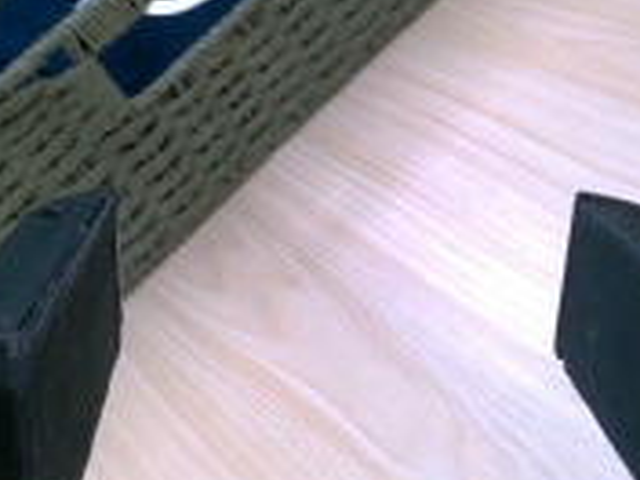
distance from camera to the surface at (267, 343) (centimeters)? About 32.2 cm from the camera.
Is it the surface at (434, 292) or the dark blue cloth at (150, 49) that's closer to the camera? Looks like the surface at (434, 292).
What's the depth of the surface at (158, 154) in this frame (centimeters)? That's 33.4 cm.
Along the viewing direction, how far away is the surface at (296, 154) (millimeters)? Its depth is about 375 mm.
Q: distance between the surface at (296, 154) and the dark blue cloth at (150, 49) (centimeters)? Roughly 8.7 cm in a straight line.
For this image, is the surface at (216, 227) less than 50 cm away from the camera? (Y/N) Y
